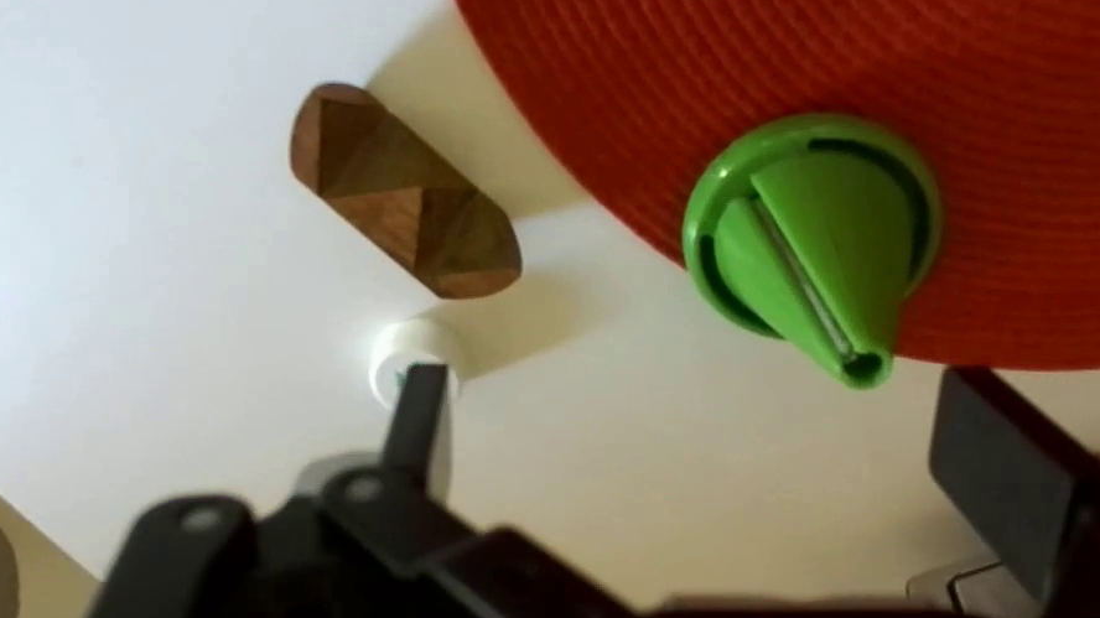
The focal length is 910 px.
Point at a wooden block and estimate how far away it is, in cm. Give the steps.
Pixel: (406, 192)
Edges: (301, 107), (506, 287)
Apparent size = √((506 - 301)² + (287 - 107)²) = 273 px
True size ≈ 7.4 cm
Distance = focal length × true size / apparent size = 910 × 7.4 / 273 = 24.7 cm
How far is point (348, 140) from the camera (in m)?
0.245
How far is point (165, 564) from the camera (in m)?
0.099
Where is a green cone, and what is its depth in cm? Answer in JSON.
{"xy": [836, 238], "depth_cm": 21.9}
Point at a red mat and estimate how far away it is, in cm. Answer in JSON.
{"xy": [970, 9], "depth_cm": 23.0}
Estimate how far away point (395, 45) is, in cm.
24.6
